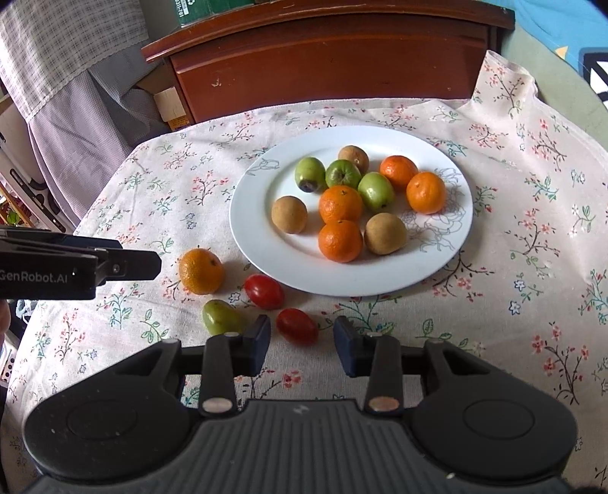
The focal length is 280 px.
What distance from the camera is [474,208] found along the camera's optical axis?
0.204m

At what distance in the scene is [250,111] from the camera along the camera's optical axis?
1.192ft

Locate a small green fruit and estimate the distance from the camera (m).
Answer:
[220, 317], 0.166 m

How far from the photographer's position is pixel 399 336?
0.517 ft

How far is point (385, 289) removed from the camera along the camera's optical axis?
0.543 ft

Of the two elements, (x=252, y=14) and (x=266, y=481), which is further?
(x=252, y=14)

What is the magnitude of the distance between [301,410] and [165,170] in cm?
37.2

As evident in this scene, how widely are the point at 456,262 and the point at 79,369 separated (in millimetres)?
316

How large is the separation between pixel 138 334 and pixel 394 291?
0.192 m

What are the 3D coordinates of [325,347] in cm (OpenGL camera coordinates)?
(1.5, -5.5, -16.3)

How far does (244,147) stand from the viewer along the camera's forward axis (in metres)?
0.320

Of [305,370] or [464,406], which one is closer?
[464,406]

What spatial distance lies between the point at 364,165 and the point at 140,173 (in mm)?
313

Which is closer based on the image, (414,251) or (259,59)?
(414,251)

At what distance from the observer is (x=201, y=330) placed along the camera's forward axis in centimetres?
18.4

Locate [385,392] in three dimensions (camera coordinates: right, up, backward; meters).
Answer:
(0.021, -0.034, -0.062)

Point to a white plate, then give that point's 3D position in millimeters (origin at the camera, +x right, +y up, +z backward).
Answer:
(265, 236), at (-26, 15, -213)

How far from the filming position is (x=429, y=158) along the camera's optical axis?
0.769 ft

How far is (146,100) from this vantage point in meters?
0.468
